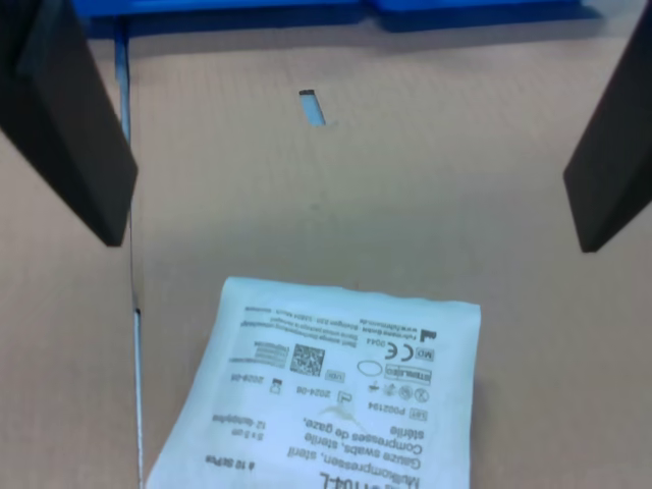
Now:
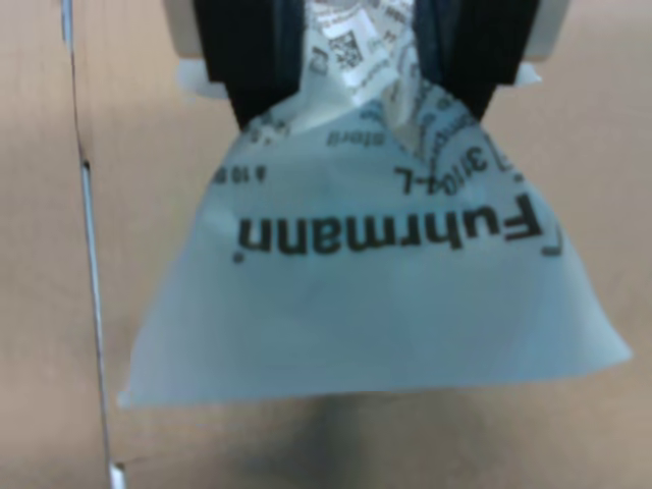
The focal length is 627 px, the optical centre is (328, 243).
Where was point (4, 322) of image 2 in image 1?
[66, 444]
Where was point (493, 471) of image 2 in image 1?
out of view
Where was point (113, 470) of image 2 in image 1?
out of view
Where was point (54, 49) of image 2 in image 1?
hidden
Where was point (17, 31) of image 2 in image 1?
hidden
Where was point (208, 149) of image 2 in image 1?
hidden
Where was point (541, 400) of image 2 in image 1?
out of view
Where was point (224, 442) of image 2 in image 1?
out of view
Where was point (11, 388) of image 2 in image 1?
out of view
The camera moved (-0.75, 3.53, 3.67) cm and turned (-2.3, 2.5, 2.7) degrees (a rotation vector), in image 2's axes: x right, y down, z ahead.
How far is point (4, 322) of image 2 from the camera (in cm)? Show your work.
Same point in image 1: (66, 444)
Lens distortion: small
Corrected for the turn = (66, 444) rotated by (2.3, -2.5, -2.7) degrees = (46, 433)
Parallax in y = 433 − 322 = 111 px
Pixels from centre = 433 − 243 = 190 px
Depth = (focal length × move down − pixels from centre × move ahead) ÷ parallax = (627 × 3.53 − 190 × 3.67) ÷ 111 = (2213.31 − 697.3) ÷ 111 = 1516.01 ÷ 111 = 13.7 cm
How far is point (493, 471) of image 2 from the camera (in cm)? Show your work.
Same point in image 1: out of view, so can't triangulate
Depth by eye ≈ 12.6 cm
